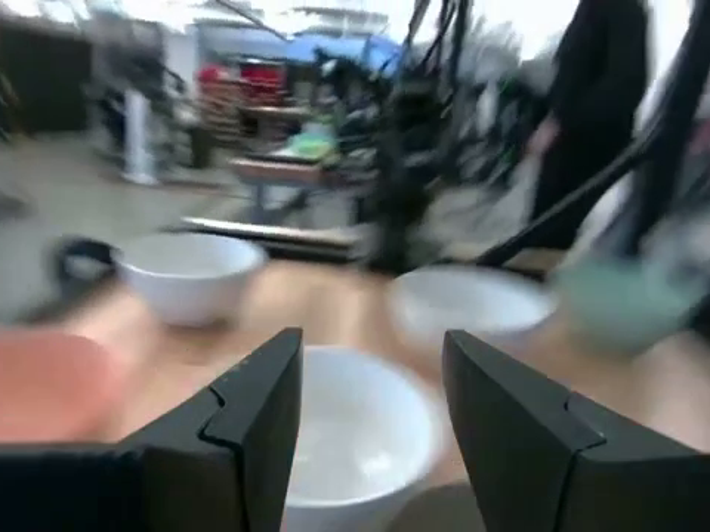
Q: i wonder if the white bowl at x=184, y=288 is wider than 10 inches
(yes/no)
A: no
Q: Find the distance between the peach-orange bowl at x=14, y=386 and the white bowl at x=184, y=288. Round it.
A: around 7 inches
Q: Between the peach-orange bowl at x=14, y=386 and the white bowl at x=184, y=288, which is at greater depth?
A: the white bowl
